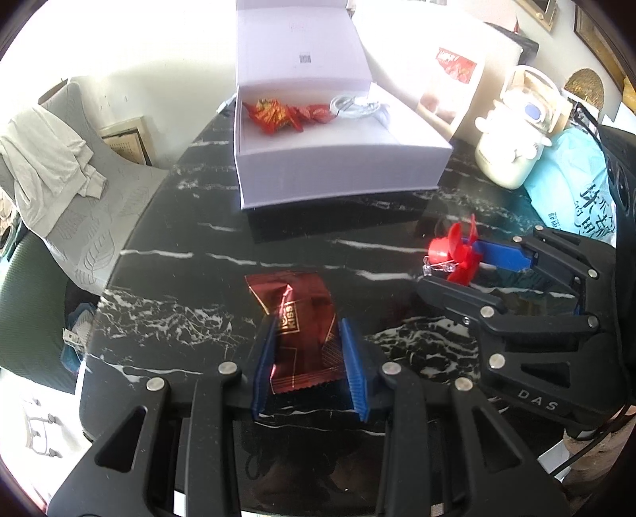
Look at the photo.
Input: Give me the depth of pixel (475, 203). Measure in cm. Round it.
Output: Looking through the camera, pixel (475, 203) is about 25 centimetres away.
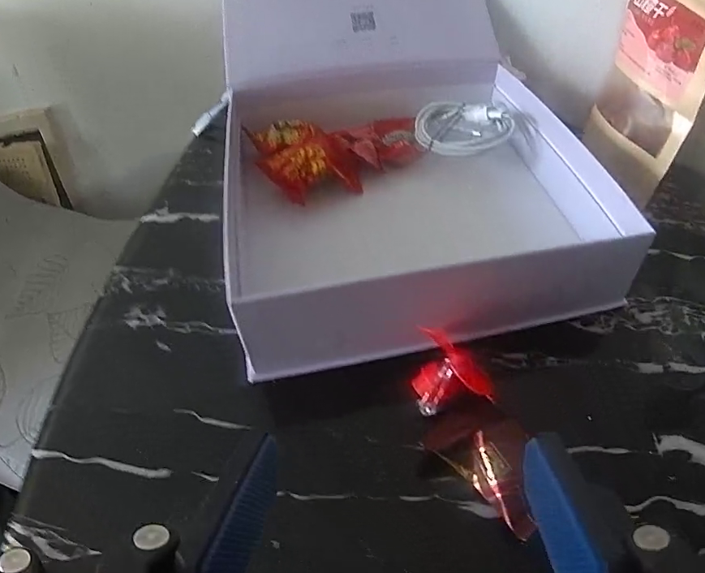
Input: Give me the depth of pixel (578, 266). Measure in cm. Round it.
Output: Looking through the camera, pixel (578, 266) is about 24 centimetres away.
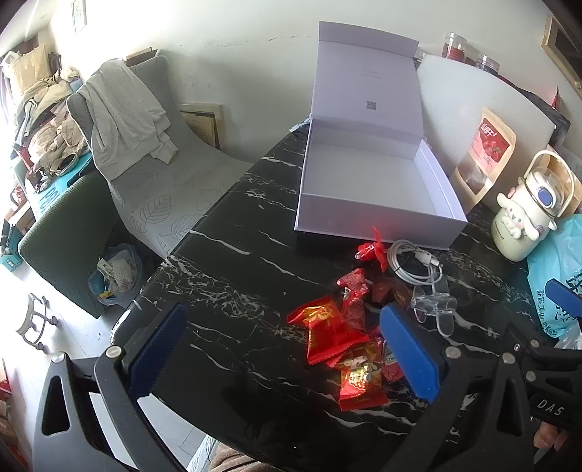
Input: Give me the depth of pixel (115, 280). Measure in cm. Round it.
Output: Looking through the camera, pixel (115, 280) is about 69 centimetres away.
